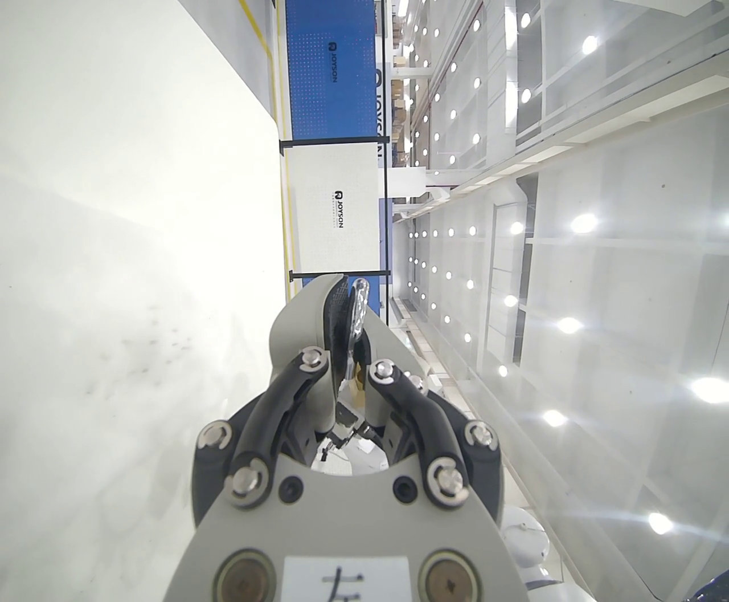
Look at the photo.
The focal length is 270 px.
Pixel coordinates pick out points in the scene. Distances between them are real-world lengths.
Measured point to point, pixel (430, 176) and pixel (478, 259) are 3.23 m apart.
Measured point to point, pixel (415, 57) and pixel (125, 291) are 12.68 m apart.
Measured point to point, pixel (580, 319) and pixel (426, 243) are 6.22 m apart.
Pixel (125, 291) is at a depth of 0.21 m.
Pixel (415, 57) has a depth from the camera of 9.20 m.
